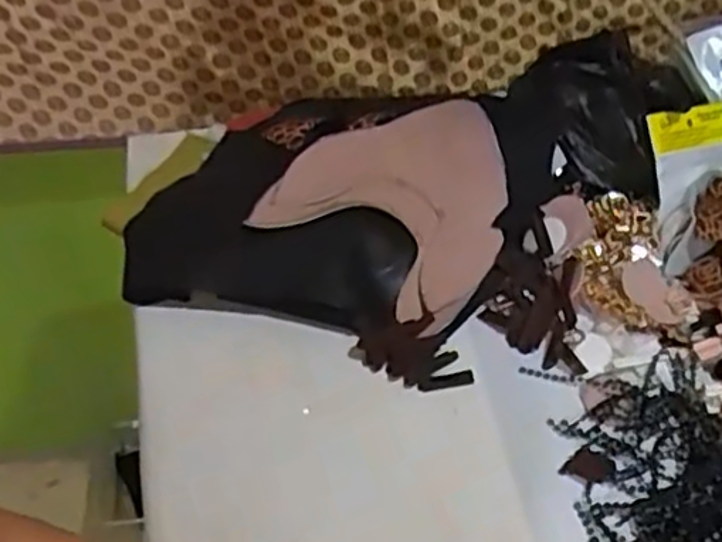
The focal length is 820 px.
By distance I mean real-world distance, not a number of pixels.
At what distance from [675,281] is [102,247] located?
2.145 feet

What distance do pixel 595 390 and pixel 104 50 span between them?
515mm

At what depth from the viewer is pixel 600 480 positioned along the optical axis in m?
0.509

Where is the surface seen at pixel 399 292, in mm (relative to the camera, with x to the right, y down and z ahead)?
(27, 16, 575)

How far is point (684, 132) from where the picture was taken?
58.7 centimetres

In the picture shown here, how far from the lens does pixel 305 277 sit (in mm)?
575

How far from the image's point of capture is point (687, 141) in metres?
0.588

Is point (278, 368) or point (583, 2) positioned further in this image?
point (583, 2)

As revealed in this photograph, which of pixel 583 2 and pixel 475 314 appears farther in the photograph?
pixel 583 2

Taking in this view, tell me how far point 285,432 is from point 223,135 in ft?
0.856

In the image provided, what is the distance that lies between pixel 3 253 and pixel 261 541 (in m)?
0.628

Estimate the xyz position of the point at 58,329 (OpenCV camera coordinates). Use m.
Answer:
(-0.377, 0.074, 1.048)

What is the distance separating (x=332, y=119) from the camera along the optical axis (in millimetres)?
667

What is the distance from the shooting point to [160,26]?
0.738m

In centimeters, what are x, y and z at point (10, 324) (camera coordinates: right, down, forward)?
(-43.5, 6.7, 104.5)

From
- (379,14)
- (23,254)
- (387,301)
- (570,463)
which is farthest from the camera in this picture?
(23,254)

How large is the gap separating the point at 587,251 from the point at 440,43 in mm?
287

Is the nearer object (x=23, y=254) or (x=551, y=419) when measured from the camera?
(x=551, y=419)

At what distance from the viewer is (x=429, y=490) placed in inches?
20.12

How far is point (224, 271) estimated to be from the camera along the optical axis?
1.885 feet

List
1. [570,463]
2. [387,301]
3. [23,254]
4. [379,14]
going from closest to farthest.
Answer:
[570,463] < [387,301] < [379,14] < [23,254]

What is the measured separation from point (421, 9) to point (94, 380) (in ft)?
2.156

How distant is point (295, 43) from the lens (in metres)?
0.761
